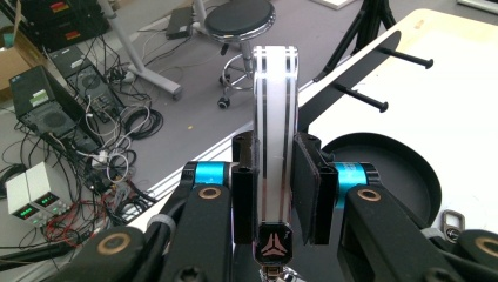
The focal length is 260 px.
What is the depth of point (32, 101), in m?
1.131
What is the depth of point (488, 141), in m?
0.366
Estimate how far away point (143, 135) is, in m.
1.386
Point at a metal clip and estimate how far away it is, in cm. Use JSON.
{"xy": [451, 232], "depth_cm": 29.1}
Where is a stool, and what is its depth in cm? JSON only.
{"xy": [241, 20], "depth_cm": 110.4}
